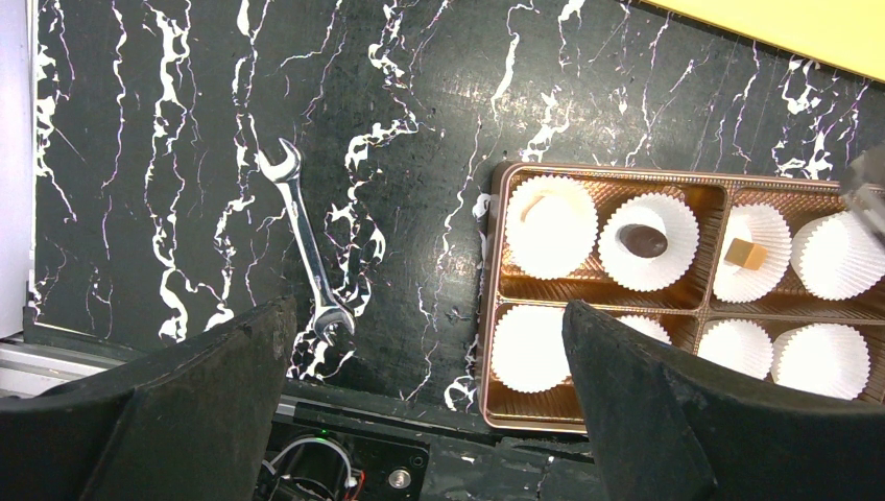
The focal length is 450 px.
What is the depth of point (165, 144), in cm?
35.2
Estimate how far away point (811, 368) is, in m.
0.363
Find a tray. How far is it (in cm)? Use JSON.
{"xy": [684, 305], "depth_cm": 33.7}
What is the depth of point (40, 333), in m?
0.391
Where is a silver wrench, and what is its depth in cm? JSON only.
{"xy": [333, 313], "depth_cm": 38.5}
